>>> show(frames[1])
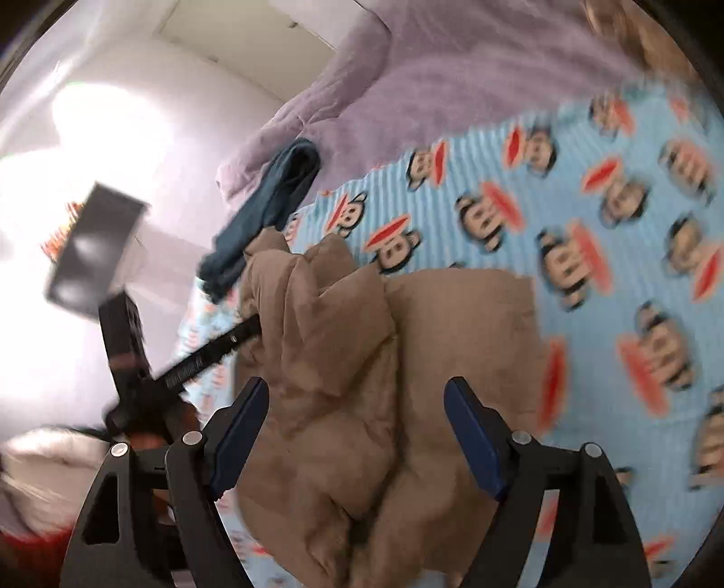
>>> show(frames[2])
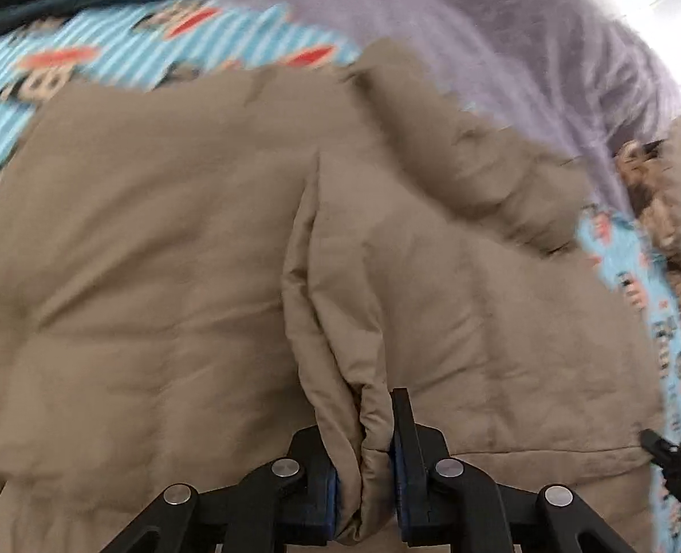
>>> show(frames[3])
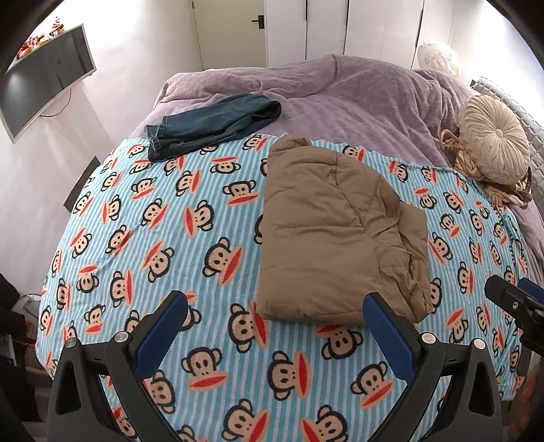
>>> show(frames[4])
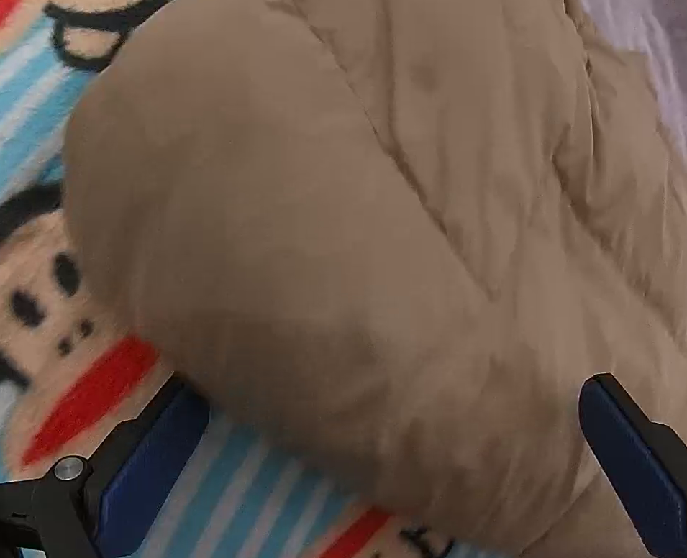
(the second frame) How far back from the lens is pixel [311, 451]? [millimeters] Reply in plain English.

That's 80mm.

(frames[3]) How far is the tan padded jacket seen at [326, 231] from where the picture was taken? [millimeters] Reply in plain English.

The camera is 302mm from the tan padded jacket seen at [326, 231].

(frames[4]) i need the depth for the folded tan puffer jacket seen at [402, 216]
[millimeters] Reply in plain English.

93mm from the camera.

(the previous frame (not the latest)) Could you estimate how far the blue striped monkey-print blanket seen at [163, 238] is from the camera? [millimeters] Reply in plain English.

Maybe 396mm.

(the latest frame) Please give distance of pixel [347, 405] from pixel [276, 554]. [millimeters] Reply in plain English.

I get 81mm.

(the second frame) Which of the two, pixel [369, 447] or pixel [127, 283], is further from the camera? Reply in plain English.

Pixel [127, 283] is more distant.

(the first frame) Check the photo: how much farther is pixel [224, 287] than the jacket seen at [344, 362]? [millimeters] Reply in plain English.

393mm farther.

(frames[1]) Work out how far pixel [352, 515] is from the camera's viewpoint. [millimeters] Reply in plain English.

172mm from the camera.

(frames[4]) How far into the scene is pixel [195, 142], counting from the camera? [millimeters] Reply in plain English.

I'd estimate 76mm.

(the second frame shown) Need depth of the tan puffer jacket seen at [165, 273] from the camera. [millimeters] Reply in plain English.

The depth is 117mm.

